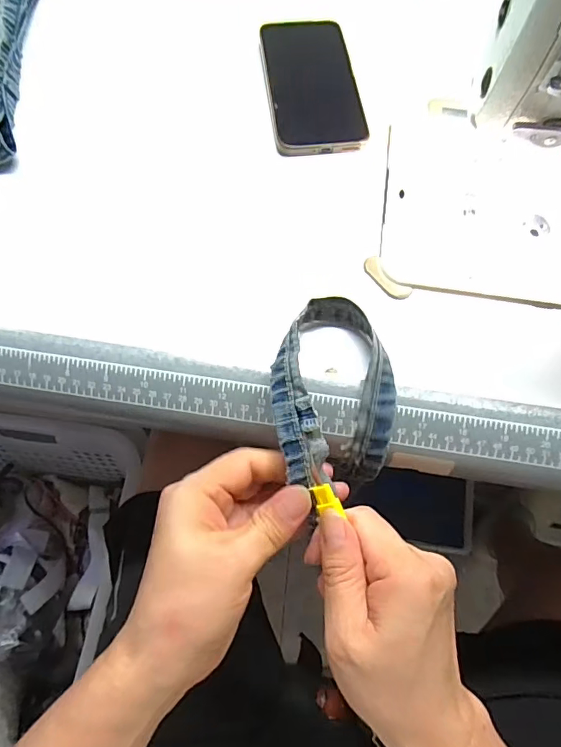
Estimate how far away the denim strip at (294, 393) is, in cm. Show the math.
Edge pixels: (323, 297), (323, 482)
Physical size across the line of sight ≈ 11.4 cm
Size in pixels = 482 − 297 = 185 px
Focal length ≈ 470 px
Distance = focal length × physical size ÷ size in pixels = 470 × 11.4 ÷ 185 = 29.0 cm
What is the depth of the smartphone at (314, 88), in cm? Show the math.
Edge pixels: (302, 21), (325, 154)
Physical size across the line of sight ≈ 11.7 cm
Size in pixels = √((325 − 302)² + (154 − 21)²) = 135 px
Distance = focal length × physical size ÷ size in pixels = 470 × 11.7 ÷ 135 = 40.7 cm
